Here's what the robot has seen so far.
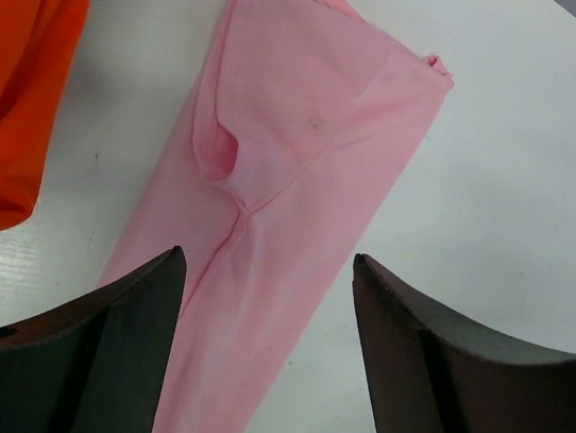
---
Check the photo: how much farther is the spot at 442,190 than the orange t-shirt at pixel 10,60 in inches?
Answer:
About 11.3 inches
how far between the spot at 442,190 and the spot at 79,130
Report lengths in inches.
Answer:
About 13.3 inches
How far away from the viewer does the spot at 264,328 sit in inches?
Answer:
About 14.5 inches
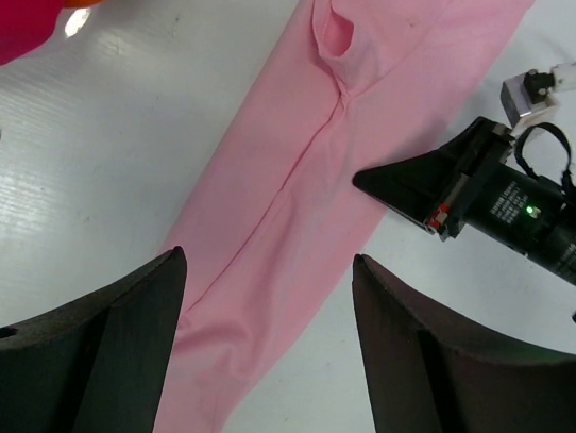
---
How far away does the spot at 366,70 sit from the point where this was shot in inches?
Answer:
About 14.6 inches
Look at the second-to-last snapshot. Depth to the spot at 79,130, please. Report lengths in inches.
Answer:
About 10.4 inches
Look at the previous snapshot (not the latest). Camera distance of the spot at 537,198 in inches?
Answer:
About 20.0 inches
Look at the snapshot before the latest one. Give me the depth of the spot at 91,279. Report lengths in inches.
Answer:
About 11.5 inches
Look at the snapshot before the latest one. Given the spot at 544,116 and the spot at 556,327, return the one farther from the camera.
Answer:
The spot at 556,327
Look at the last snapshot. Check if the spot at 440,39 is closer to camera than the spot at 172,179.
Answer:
Nope
